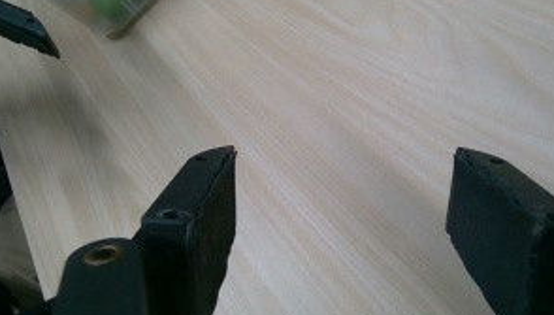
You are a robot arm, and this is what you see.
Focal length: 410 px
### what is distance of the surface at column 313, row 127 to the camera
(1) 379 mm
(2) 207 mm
(2) 207 mm

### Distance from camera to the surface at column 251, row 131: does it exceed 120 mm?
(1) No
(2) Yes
(2) Yes

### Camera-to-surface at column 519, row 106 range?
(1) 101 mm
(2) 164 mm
(2) 164 mm

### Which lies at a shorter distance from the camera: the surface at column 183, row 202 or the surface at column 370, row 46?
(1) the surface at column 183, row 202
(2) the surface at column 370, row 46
(1) the surface at column 183, row 202

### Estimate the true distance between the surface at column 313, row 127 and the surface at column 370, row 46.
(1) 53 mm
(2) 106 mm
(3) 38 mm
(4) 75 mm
(1) 53 mm

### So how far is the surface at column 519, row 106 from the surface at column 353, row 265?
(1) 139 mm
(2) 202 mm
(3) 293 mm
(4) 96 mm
(4) 96 mm

